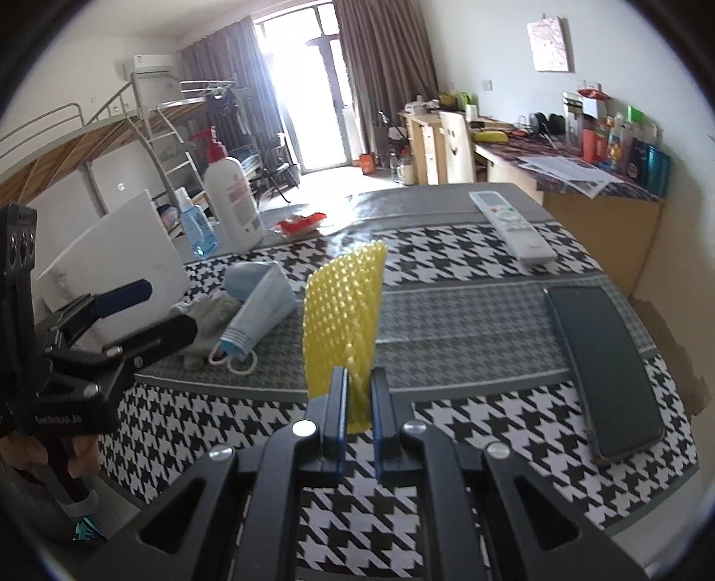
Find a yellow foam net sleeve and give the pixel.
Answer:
[344, 317]

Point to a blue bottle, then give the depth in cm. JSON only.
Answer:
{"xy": [194, 223], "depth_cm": 39.2}

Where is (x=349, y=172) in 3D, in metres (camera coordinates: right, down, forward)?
(-0.120, -1.747, 3.336)

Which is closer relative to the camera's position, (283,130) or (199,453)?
(199,453)

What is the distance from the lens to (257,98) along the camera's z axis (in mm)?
2693

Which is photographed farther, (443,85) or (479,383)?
(443,85)

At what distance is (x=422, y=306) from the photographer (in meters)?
0.24

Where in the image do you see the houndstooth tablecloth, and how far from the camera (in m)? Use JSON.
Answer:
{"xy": [469, 264], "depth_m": 0.273}

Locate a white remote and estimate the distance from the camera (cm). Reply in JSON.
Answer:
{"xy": [513, 225], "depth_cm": 27.8}

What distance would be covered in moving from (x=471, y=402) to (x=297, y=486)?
0.454 feet

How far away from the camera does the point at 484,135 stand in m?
0.75

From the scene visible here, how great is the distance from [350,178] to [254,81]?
2005mm

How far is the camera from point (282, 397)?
19.5 cm

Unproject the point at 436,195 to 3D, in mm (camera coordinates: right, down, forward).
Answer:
(131, -182, 420)

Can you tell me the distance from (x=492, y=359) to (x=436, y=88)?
148.98 inches

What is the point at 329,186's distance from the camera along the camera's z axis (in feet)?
9.91

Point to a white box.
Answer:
[111, 254]

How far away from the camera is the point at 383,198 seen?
1.463 feet

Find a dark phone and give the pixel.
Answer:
[603, 362]

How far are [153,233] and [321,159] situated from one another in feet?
12.66

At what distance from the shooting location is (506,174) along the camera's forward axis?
60.9 cm

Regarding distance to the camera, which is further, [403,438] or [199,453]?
[199,453]

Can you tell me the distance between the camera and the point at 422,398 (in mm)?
175
